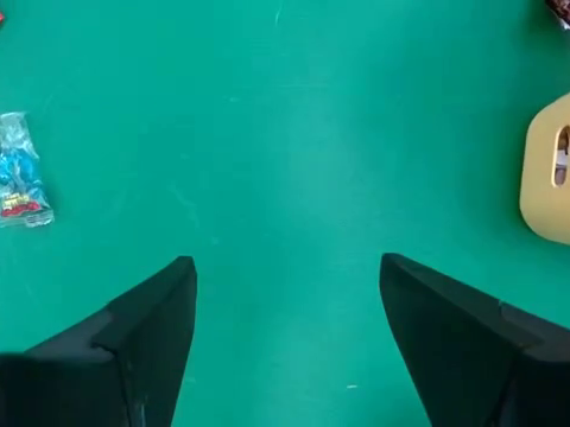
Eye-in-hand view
* **the point at [88, 189] observed depth (mm):** 238
* **the point at [80, 201] range from camera (mm):** 237
* **the point at [80, 201] to the point at [543, 64] dist (mm):** 317
* **real distance the point at [88, 189] to the point at [378, 236] (mm):** 189
* **depth of the point at [468, 127] (mm):** 263
* **measured distance the point at [468, 127] to the point at [215, 157] (mm):** 166
* **depth at the point at [378, 236] (mm):** 254
